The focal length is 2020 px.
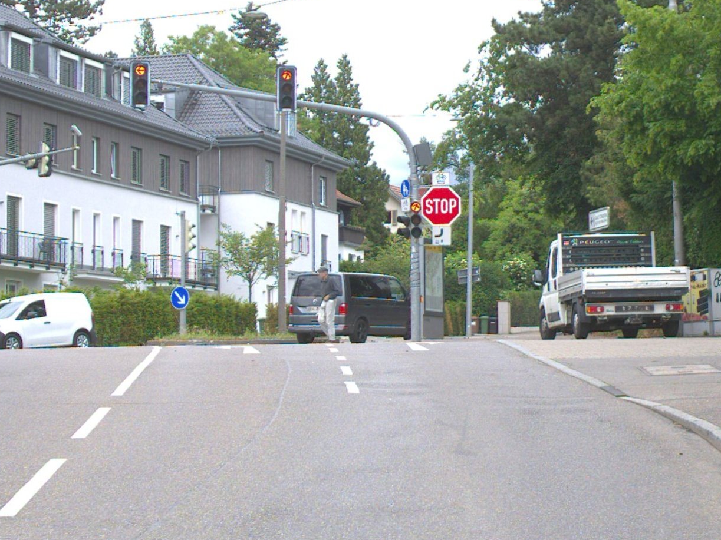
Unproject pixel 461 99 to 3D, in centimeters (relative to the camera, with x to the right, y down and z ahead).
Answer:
(279, -469, 5581)

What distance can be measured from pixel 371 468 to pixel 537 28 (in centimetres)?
4078

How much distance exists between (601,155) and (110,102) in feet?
96.9

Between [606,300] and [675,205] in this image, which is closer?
[606,300]

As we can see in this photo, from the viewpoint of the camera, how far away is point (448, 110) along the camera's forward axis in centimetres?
5653

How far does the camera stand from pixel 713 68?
39.6 metres

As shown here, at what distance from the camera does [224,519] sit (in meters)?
11.4

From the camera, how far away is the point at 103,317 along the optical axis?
59297 millimetres

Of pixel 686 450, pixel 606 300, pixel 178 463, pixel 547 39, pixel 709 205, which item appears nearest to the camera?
pixel 178 463

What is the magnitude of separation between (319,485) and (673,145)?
92.7ft

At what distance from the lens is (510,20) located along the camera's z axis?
179 ft

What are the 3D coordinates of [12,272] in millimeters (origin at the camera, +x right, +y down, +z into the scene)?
(-10696, 97, 62097)

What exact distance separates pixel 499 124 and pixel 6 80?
71.9ft

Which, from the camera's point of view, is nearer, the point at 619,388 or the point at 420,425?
the point at 420,425

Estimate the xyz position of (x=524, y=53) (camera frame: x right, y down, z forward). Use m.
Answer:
(4.59, -6.03, 56.58)

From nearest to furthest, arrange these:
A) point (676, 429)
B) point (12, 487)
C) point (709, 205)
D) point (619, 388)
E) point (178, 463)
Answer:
point (12, 487), point (178, 463), point (676, 429), point (619, 388), point (709, 205)

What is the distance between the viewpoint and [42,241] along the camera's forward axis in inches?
2940

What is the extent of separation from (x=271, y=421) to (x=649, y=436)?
10.9ft

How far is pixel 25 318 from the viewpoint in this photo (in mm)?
57307

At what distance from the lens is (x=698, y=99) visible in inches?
1536

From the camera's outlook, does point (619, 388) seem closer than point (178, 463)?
No

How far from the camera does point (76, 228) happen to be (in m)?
77.4

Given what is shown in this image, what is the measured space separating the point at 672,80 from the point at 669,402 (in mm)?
20302
